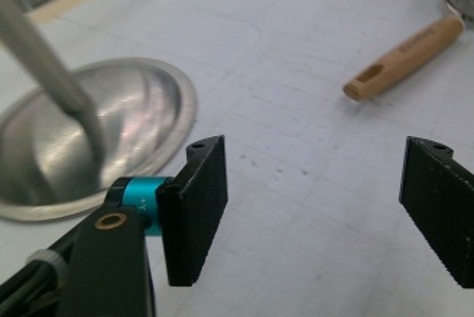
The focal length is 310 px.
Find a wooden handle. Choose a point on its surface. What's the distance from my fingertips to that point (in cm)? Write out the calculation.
Where the fingertips would meet: at (311, 164), depth ~ 11.4 cm
Wooden handle: at (419, 48), depth ~ 21.7 cm
Forward = object depth - fingertip depth = 21.7 - 11.4 = 10.3 cm
Right of the fingertips ~ 8.4 cm
Down from the fingertips ~ -7.3 cm
Distance = sqrt(forward**2 + right**2 + down**2) = sqrt(10.3**2 + 8.4**2 + (-7.3)**2) = 15.2 cm
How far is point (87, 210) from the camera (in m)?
0.174
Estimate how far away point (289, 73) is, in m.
0.239
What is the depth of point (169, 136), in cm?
20.3
